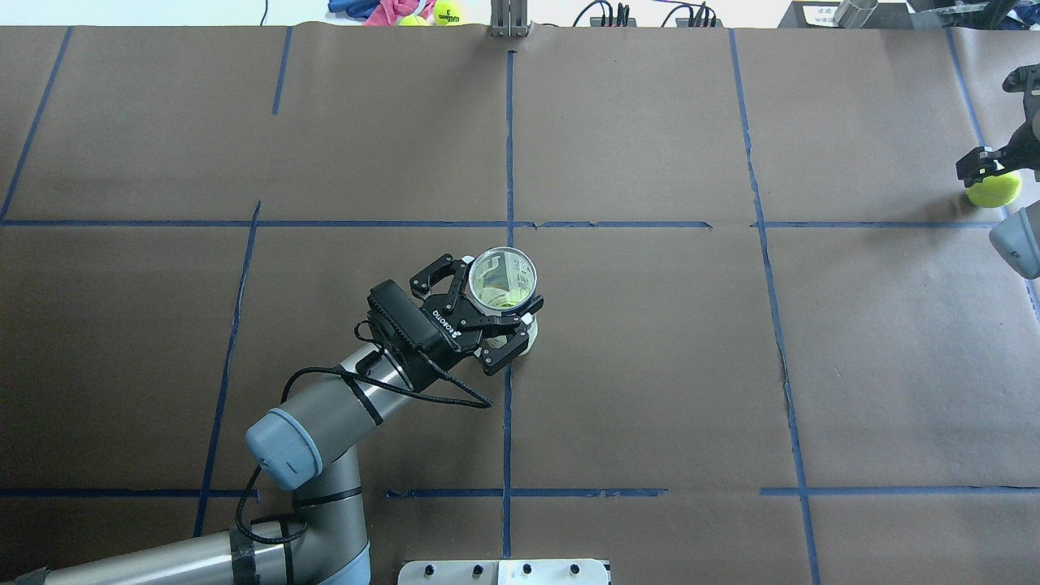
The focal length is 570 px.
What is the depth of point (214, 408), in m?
0.791
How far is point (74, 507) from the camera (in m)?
0.739
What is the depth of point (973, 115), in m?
0.978
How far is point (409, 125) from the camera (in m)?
0.969
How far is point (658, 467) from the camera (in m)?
0.768
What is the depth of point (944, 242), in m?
0.894
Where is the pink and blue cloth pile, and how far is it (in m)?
(374, 12), 1.162 m
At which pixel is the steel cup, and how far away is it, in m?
(850, 14), 1.078 m
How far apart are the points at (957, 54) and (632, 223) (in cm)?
70.1
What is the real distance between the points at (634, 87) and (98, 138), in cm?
90.5
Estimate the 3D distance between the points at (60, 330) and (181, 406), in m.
0.225
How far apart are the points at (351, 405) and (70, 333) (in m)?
0.568
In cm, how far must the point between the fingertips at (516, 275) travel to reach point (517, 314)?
5.8
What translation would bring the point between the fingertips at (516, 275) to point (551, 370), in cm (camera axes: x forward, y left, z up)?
15.3, -4.9, -13.3
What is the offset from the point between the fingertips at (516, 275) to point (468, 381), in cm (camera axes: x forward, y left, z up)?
14.9, 7.0, -14.7
